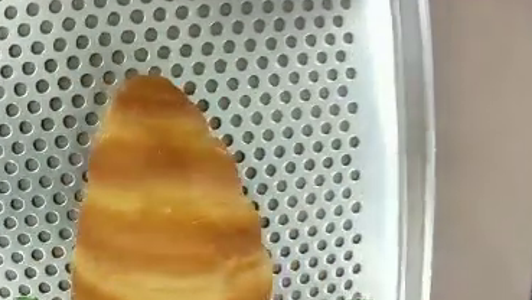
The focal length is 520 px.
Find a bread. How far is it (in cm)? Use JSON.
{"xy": [170, 257], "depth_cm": 15.3}
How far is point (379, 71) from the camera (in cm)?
20.0
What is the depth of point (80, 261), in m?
0.164
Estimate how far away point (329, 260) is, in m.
0.215
